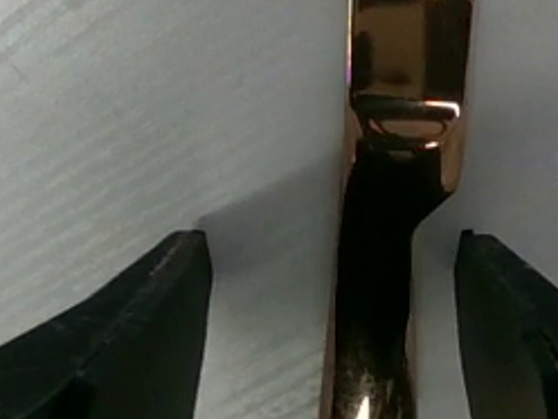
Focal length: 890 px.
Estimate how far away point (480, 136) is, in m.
0.144
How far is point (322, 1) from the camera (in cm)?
14.0
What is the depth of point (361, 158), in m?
0.143
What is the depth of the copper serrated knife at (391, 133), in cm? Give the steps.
True size ≈ 1.8 cm
Endpoints: (346, 130), (461, 138)
Size in pixels = √((461 − 346)² + (138 − 130)²) = 115 px
Distance from the camera = focal length × true size / size in pixels = 890 × 1.8 / 115 = 13.9 cm
